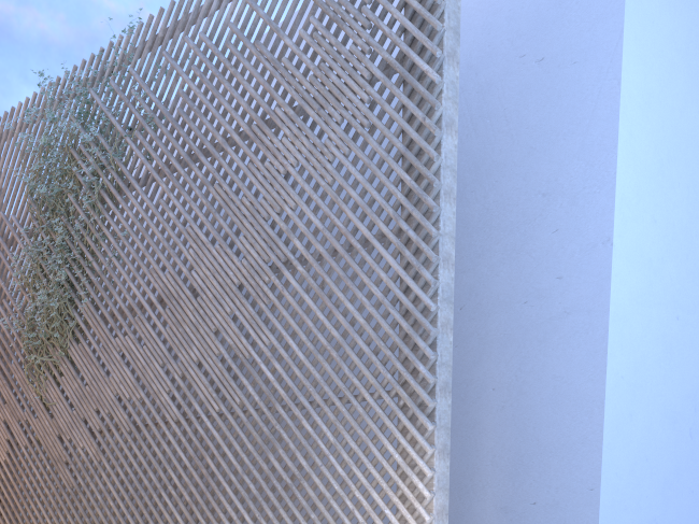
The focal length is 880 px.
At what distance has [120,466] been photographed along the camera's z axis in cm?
626

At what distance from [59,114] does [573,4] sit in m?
3.65

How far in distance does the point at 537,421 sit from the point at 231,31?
9.30ft

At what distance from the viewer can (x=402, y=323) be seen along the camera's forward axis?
4.71m

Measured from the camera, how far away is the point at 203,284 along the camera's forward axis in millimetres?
5842

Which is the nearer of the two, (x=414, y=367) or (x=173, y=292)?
(x=414, y=367)

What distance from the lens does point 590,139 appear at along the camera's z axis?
5416 mm

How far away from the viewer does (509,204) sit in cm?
574

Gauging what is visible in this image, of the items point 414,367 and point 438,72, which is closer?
point 414,367

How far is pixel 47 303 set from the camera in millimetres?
6753

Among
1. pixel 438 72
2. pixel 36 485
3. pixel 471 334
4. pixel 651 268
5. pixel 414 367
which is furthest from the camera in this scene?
pixel 36 485

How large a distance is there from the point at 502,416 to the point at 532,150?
143 cm

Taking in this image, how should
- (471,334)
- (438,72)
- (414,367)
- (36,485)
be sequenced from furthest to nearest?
1. (36,485)
2. (471,334)
3. (438,72)
4. (414,367)

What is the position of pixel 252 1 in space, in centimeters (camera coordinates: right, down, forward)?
(-54, -129, 593)

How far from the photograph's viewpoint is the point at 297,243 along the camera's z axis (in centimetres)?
534

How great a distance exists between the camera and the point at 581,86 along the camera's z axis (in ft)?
18.2

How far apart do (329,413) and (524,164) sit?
5.99 feet

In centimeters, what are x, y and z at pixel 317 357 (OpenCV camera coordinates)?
(-17, 47, 506)

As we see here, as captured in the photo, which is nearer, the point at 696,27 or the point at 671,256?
the point at 671,256

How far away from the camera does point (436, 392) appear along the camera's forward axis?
4.60 meters

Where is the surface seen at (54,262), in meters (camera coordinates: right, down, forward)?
(-2.17, -0.01, 7.10)

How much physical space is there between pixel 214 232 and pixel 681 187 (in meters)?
2.67

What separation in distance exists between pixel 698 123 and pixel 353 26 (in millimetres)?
2051
